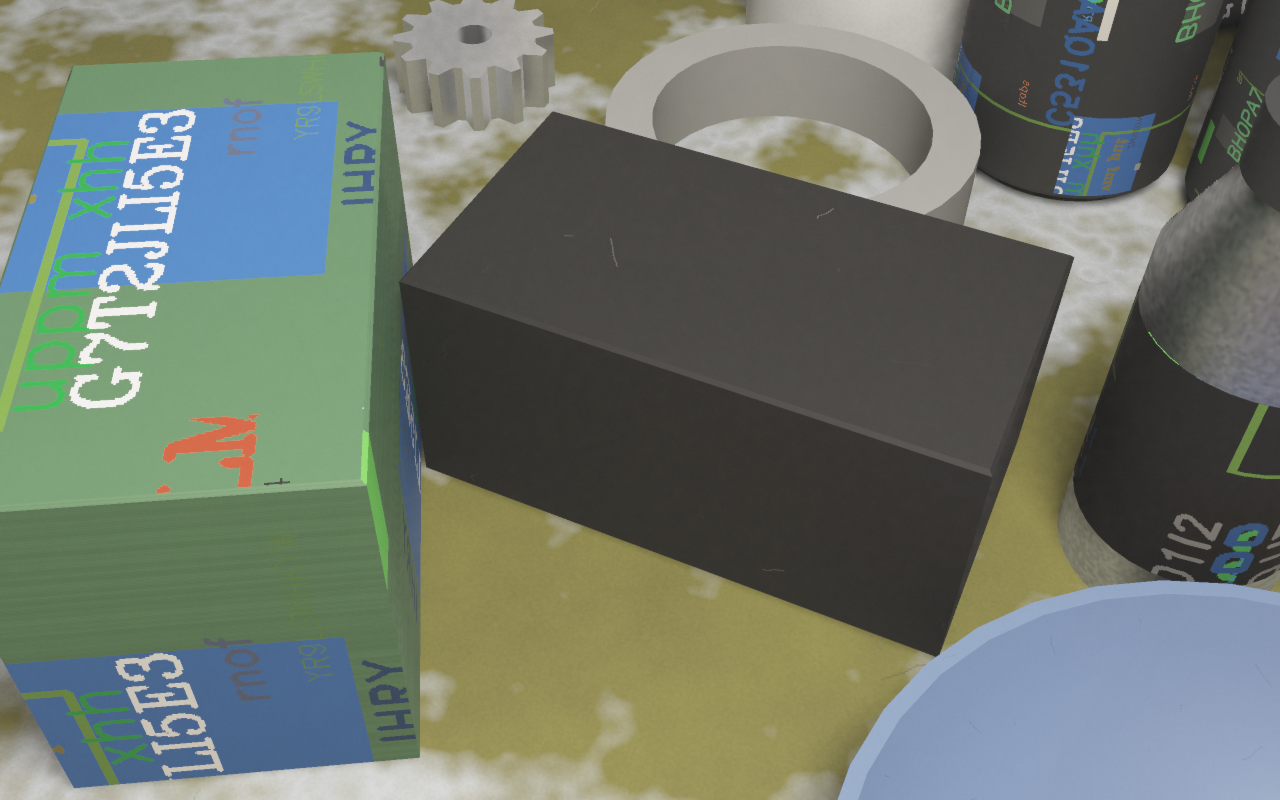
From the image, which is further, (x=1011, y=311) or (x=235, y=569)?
(x=1011, y=311)

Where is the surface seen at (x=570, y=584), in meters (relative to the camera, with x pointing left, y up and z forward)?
(0.015, -0.039, 0.292)

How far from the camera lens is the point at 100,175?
257 mm

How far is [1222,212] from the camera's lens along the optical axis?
0.776 ft

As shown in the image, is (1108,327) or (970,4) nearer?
(1108,327)

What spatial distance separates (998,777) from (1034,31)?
0.658 feet

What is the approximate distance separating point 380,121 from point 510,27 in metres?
0.155

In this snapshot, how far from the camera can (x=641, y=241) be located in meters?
0.283

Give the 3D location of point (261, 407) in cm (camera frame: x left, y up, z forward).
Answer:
(5.9, -0.1, 21.5)

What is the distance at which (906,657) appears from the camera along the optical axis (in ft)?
0.920

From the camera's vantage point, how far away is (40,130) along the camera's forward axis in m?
0.406

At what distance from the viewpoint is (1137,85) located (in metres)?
0.357

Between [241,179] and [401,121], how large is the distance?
16.0 centimetres

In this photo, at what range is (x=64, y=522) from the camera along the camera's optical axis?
20.4 centimetres

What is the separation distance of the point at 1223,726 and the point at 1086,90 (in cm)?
17.7

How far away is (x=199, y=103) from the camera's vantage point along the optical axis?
0.274 metres

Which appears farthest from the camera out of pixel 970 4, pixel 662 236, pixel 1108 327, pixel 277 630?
pixel 970 4
